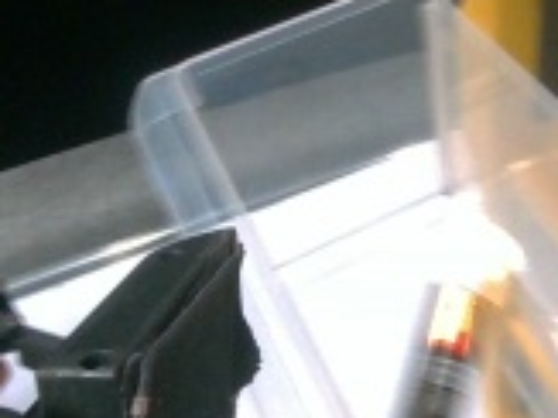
the drawer at column 248, row 104 range from camera: 18.9 cm.
farther from camera (the spot at pixel column 83, row 104 vs the spot at pixel column 552, row 80): The spot at pixel column 83, row 104.
depth offset the spot at pixel column 25, row 203 relative to the spot at pixel column 169, row 145: 136.0 cm.
the spot at pixel column 107, row 118 camera depth: 149.7 cm.
